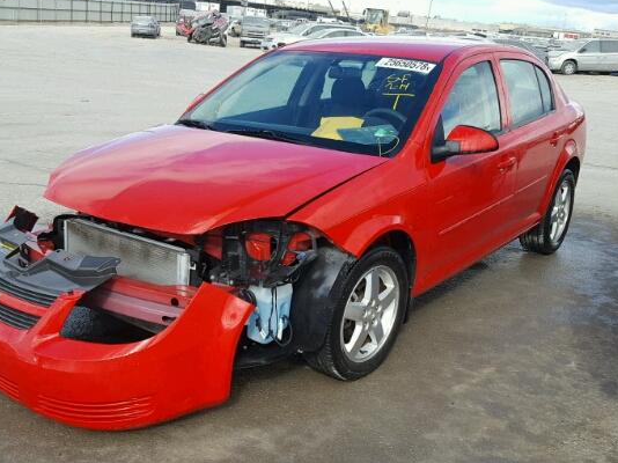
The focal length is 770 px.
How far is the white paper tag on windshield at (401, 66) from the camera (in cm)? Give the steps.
Opposite edges: (378, 61), (433, 69)
Physical size ≈ 33.4 cm
Size in pixels = √((433 − 378)² + (69 − 61)²) = 56 px
Depth = focal length × physical size / size in pixels = 770 × 33.4 / 56 = 459.2 cm
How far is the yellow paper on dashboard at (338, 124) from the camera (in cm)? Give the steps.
Opposite edges: (311, 135), (363, 120)
Physical size ≈ 30.3 cm
Size in pixels = √((363 − 311)² + (135 − 120)²) = 54 px
Depth = focal length × physical size / size in pixels = 770 × 30.3 / 54 = 432.1 cm
